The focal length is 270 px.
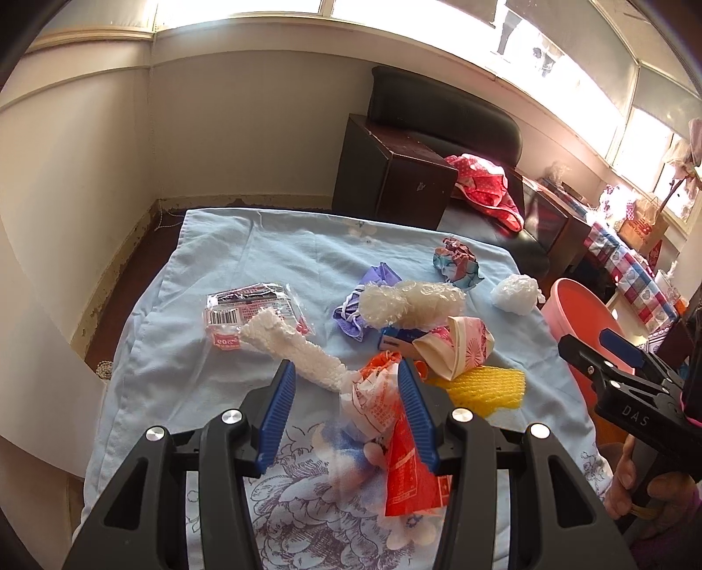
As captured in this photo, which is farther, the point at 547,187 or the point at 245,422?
the point at 547,187

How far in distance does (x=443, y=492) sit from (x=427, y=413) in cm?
6.2

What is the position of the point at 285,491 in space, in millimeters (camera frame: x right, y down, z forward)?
(-42, 129, 145)

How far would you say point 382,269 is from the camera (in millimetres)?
292

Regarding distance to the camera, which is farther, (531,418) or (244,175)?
(244,175)

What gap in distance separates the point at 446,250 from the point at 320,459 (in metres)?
0.272

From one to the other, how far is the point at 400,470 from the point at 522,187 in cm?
122.0

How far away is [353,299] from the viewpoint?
0.885 feet

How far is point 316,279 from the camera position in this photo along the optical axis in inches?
11.89

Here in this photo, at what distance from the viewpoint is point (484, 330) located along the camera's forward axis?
0.825ft

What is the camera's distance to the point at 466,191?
2.984ft

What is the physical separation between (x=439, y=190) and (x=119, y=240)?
1205 millimetres

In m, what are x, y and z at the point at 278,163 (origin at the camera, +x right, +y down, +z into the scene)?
(-0.338, -0.650, 1.160)

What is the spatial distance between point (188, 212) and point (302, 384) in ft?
0.954

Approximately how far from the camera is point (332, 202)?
53.85 inches

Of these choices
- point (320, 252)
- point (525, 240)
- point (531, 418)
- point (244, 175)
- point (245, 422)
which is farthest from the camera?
point (244, 175)

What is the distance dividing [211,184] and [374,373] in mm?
1360

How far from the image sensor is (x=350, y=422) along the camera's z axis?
181 millimetres

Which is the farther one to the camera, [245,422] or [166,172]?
[166,172]

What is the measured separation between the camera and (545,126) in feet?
3.493

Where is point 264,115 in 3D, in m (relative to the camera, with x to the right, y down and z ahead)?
(-0.373, -0.809, 0.952)

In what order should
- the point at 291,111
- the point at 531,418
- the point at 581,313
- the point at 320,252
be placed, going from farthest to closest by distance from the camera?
the point at 291,111 → the point at 581,313 → the point at 320,252 → the point at 531,418

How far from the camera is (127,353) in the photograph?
17.7 centimetres
